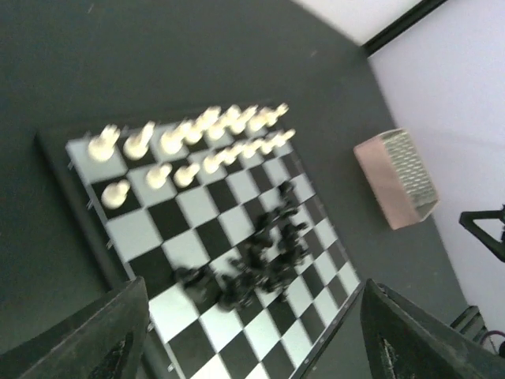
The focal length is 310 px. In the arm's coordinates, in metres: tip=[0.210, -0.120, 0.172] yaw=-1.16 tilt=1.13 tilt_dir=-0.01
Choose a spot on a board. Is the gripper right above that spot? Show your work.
Board: at (167, 228)
Spot straight below the gripper: (95, 333)
Offset right in the image: about 0.031 m
Offset up in the image: about 0.079 m
Image right, in the arm's axes = (cos(yaw), sin(yaw)) = (cos(-1.16), sin(-1.16)) = (0.399, -0.917)
Image up, in the arm's axes = (-sin(yaw), cos(yaw)) = (0.917, 0.399)
Move = offset right * image right + offset up * image up = 0.031 * (0.399, -0.917) + 0.079 * (0.917, 0.399) = (0.085, 0.003) m
Goal = tip + move = (0.210, -0.120) + (0.085, 0.003) = (0.295, -0.117) m
Distance to move = sqrt(0.085^2 + 0.003^2) = 0.085 m
Lined up (within 0.02 m)? 0.085 >= 0.02, so no
